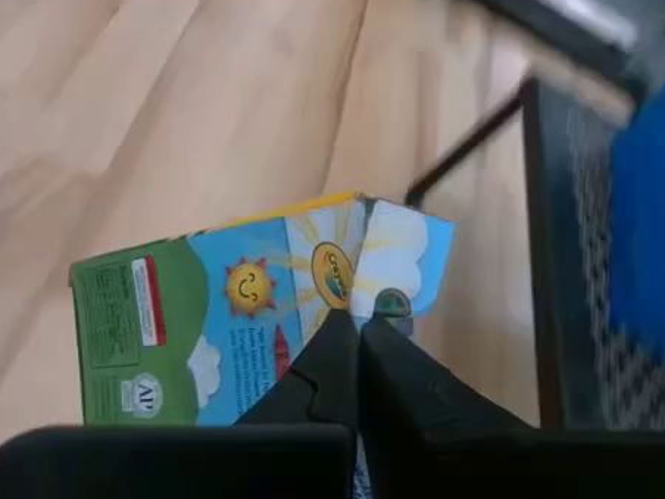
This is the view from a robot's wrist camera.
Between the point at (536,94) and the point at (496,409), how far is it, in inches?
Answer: approx 9.8in
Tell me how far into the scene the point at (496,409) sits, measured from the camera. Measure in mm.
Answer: About 65mm.
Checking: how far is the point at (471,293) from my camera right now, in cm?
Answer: That's 37.1cm.
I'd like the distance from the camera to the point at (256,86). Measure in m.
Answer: I'd estimate 0.367m.
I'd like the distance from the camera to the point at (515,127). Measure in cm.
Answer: Maybe 49.5cm.
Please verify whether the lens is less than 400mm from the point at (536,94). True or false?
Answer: True.
